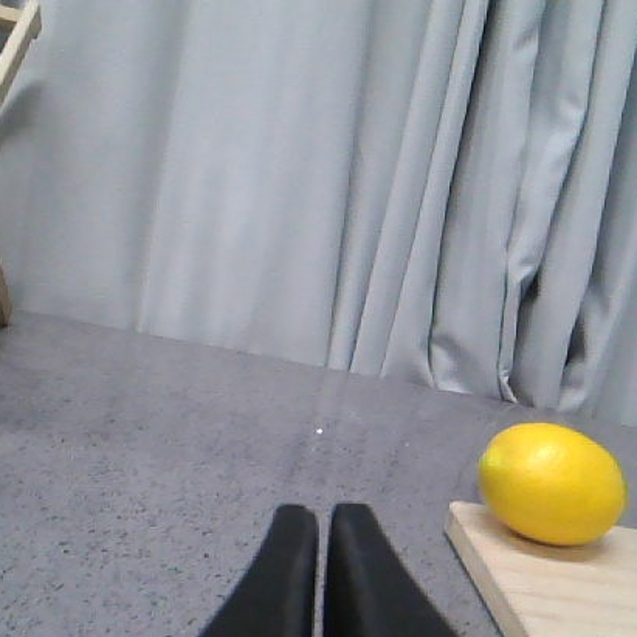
[INFO] width (the lemon): 0.08 meters.
